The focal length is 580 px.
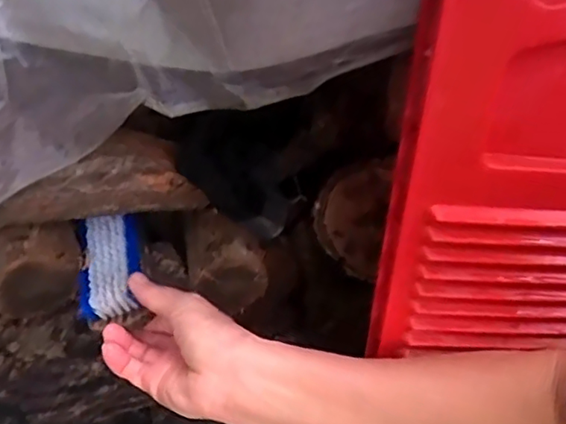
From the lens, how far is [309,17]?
1.058 ft

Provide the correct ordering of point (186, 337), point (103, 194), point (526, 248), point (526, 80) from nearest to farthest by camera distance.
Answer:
point (526, 80) < point (526, 248) < point (186, 337) < point (103, 194)

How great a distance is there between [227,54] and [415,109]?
115 mm

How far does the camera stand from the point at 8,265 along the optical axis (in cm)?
45.7

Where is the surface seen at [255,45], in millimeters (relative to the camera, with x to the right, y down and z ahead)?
(-15, -93, 333)

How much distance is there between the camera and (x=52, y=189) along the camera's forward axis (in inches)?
17.77

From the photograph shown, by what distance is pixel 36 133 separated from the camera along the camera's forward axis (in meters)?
0.398

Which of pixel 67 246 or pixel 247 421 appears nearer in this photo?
pixel 247 421

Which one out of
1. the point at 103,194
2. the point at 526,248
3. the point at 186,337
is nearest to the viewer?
the point at 526,248

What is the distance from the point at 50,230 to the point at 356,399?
0.925 feet

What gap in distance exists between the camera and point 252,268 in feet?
1.562

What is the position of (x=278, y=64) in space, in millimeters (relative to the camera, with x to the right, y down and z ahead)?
(-2, -85, 341)

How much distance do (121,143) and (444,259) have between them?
0.268 metres

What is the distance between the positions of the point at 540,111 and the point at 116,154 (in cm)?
31.1

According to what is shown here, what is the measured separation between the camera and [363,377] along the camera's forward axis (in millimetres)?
369

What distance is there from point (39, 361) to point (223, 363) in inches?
7.76

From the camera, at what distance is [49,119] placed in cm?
39.7

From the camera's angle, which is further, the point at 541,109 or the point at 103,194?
the point at 103,194

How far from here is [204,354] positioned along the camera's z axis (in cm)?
38.3

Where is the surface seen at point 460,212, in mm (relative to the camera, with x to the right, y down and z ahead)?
(111, 0, 353)

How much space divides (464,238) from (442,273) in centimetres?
2.8

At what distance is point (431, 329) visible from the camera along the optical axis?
1.282ft

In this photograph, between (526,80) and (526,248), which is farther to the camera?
(526,248)
